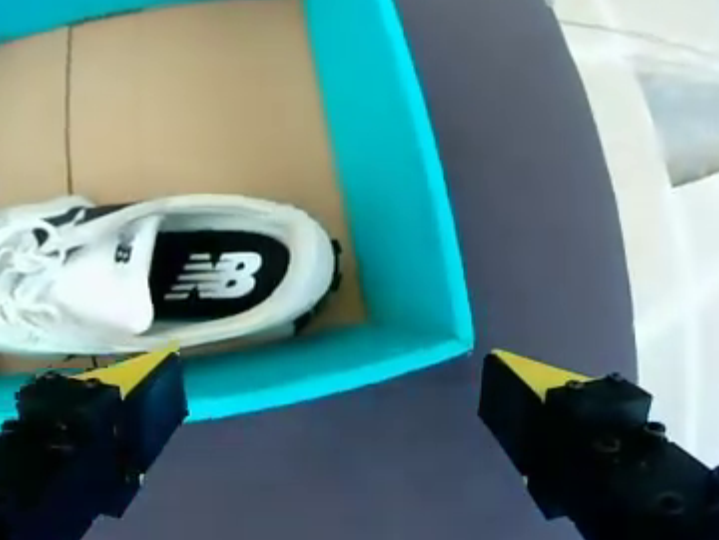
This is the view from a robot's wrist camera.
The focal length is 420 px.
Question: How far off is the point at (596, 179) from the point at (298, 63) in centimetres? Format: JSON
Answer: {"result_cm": 33.6}

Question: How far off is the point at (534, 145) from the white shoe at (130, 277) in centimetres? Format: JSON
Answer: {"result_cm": 37.1}

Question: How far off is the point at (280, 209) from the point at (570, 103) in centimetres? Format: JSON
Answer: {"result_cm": 37.6}

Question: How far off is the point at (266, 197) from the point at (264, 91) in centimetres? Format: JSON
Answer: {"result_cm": 8.5}

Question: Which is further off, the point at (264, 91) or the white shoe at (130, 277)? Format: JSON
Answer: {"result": "point at (264, 91)"}

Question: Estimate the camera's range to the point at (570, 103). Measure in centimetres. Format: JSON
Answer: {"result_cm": 40.3}

